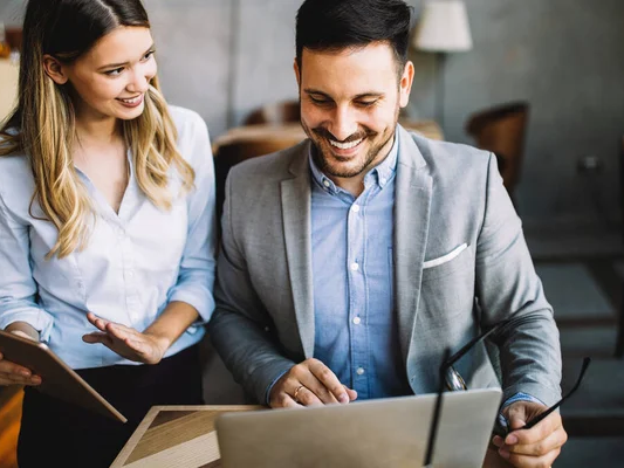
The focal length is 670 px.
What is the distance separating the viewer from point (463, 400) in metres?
0.91

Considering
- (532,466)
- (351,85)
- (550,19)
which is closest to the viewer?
(532,466)

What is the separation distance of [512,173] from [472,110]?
1.02 meters

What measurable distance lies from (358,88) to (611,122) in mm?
4268

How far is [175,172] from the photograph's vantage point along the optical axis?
159cm

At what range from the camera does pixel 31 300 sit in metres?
1.53

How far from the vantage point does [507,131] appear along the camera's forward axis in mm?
4056

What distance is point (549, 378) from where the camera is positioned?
4.27 feet

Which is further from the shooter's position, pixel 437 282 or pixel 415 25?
pixel 415 25

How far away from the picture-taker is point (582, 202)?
5.17 meters

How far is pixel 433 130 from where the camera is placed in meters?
4.04

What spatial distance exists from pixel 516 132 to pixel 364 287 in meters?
2.93

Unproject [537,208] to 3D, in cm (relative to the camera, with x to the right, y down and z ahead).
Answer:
(175, -19, 524)

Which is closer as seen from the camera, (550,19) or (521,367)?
(521,367)

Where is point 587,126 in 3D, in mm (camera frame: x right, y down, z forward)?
(2038, -794, 5019)

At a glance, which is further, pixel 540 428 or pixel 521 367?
pixel 521 367

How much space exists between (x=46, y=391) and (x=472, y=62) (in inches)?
171

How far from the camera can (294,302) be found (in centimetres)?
146

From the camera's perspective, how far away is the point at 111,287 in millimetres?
1505

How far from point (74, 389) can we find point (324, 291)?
59 centimetres

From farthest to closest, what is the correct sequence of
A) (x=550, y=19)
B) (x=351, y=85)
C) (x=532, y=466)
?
(x=550, y=19), (x=351, y=85), (x=532, y=466)

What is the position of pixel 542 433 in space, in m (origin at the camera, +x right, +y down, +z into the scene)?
(0.38, 0.33, 1.10)

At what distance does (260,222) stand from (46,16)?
62 cm
